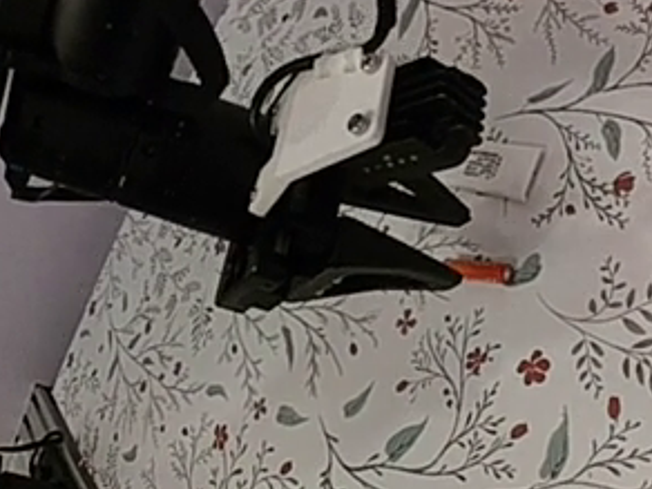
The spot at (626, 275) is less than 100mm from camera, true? no
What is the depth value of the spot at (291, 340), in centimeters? The depth is 49.0cm.
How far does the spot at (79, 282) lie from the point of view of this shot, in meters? 0.835m from the camera.
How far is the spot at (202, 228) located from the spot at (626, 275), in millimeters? Roughly 182mm in a straight line.
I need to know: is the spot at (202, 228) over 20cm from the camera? yes
